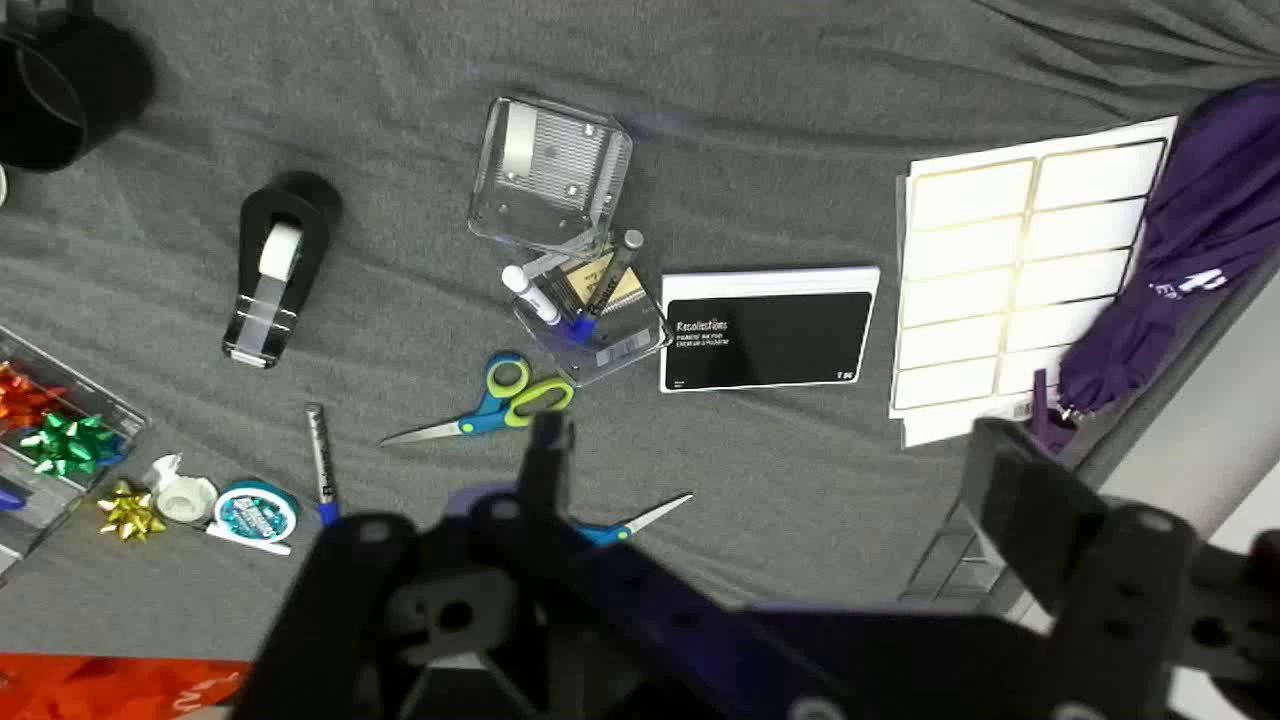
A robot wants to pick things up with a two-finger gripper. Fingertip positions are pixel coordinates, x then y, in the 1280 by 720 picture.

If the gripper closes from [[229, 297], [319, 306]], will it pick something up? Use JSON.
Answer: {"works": true}

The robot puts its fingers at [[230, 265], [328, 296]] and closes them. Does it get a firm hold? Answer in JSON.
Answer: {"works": true}

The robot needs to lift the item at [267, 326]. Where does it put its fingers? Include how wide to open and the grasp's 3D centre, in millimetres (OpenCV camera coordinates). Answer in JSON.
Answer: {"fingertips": [[234, 256], [328, 284]], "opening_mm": 74, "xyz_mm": [-296, -77, 607]}

